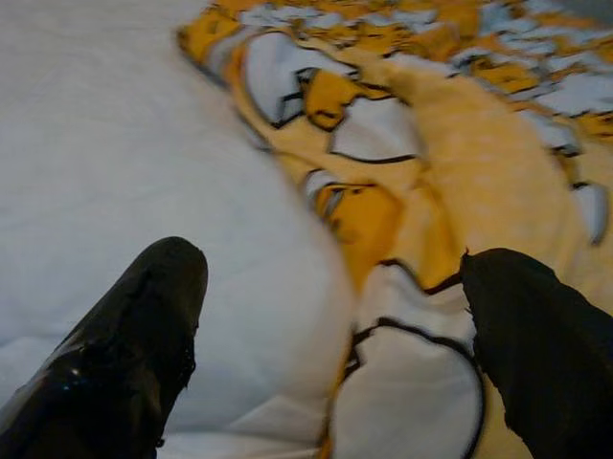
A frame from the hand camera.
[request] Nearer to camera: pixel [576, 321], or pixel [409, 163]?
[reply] Pixel [576, 321]
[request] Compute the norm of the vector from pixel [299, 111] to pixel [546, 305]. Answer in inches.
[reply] 14.7 inches
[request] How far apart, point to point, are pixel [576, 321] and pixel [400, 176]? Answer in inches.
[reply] 10.7 inches
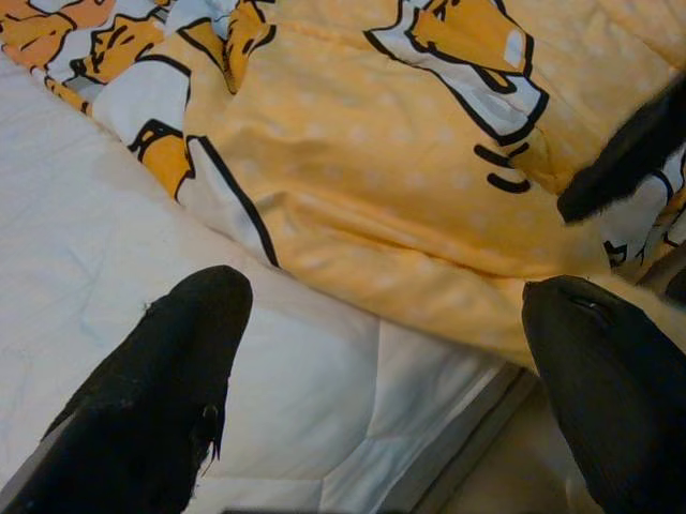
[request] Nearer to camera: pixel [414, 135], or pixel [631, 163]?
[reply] Pixel [631, 163]
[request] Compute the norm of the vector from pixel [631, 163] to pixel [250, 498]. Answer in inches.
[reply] 10.1 inches
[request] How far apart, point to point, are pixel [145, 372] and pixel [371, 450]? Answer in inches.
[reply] 9.6 inches
